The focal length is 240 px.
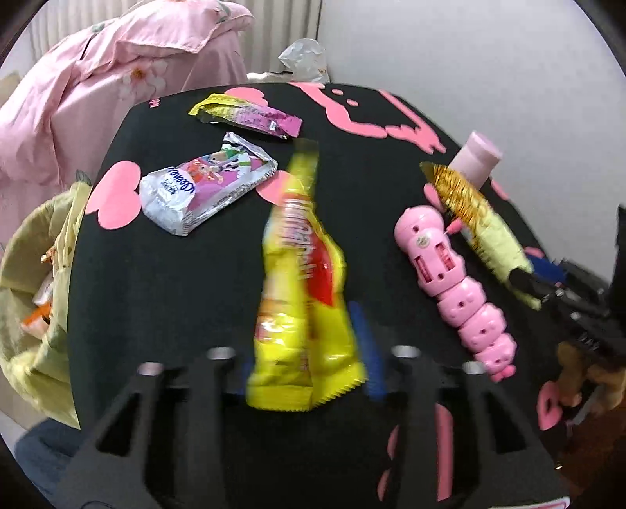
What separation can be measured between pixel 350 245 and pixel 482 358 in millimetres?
126

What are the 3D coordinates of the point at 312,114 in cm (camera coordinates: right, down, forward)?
(0.3, -17.3, 27.4)

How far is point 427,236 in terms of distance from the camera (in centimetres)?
14.5

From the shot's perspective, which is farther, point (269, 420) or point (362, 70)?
point (362, 70)

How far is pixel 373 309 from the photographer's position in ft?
0.468

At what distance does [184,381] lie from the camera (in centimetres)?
6.4

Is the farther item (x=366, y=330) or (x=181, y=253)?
(x=181, y=253)

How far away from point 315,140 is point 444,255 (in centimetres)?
17.5

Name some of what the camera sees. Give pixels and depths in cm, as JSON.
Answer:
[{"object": "table", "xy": [188, 298], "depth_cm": 12.5}, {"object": "yellow snack wrapper", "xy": [301, 282], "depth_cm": 10.2}]

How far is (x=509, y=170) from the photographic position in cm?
51.4

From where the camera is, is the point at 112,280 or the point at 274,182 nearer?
the point at 112,280

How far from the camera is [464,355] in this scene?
0.426 ft

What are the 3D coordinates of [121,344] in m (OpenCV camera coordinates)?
(-0.108, 0.054, 0.098)

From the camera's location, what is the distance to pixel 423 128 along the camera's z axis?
33.5 cm

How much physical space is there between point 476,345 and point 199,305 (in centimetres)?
17.5

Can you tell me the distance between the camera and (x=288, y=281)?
9.9 centimetres

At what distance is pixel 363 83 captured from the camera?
114.5 cm

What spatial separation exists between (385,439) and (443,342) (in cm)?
7.4
